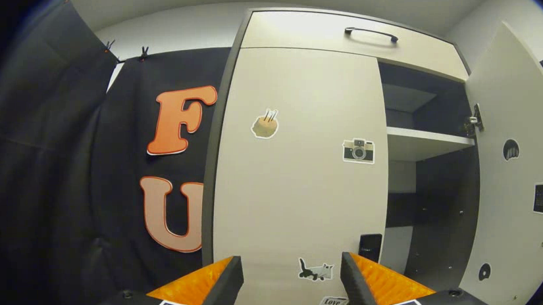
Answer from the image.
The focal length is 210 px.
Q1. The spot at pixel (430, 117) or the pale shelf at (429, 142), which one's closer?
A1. The pale shelf at (429, 142)

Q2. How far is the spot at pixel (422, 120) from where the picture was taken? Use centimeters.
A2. Around 51.0 cm

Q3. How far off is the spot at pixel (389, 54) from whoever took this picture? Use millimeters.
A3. Around 315 mm

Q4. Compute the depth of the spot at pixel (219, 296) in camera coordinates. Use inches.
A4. Around 3.4 in

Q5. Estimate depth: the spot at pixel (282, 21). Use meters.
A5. Around 0.363 m

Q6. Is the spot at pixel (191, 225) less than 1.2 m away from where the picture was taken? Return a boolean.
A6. True

